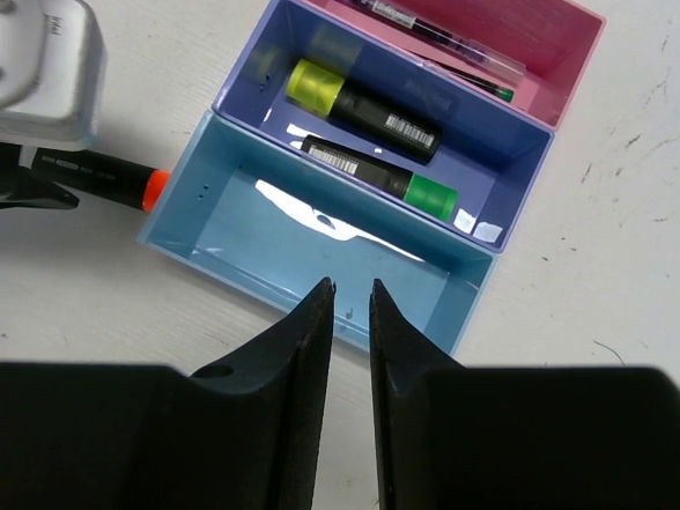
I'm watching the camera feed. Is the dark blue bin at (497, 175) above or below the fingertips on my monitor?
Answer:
Above
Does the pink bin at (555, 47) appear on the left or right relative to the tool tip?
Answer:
Right
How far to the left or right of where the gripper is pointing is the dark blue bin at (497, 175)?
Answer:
Right by 9.2 cm
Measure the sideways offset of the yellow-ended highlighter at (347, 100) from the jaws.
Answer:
Left by 1.0 cm
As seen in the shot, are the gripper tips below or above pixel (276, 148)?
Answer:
Below
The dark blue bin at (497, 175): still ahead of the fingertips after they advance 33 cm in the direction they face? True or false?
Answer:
False
